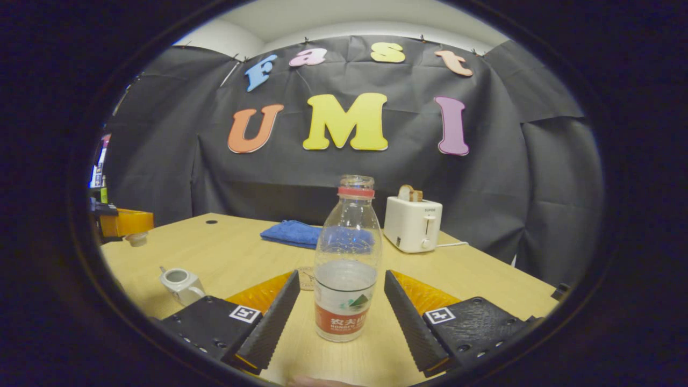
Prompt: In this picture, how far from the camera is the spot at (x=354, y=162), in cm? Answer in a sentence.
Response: From where the picture was taken, the spot at (x=354, y=162) is about 67.9 cm away.

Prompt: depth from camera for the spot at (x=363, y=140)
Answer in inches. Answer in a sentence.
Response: In this image, the depth of the spot at (x=363, y=140) is roughly 26.1 in.

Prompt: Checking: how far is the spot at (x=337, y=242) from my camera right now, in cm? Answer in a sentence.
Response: Looking through the camera, the spot at (x=337, y=242) is about 13.5 cm away.

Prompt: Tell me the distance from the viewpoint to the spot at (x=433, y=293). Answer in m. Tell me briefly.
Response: The depth of the spot at (x=433, y=293) is 0.097 m.

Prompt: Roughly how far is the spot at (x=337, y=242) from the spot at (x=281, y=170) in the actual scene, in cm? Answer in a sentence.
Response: The vector from the spot at (x=337, y=242) to the spot at (x=281, y=170) has a length of 68.5 cm.

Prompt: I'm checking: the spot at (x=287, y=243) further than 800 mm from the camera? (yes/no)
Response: No.

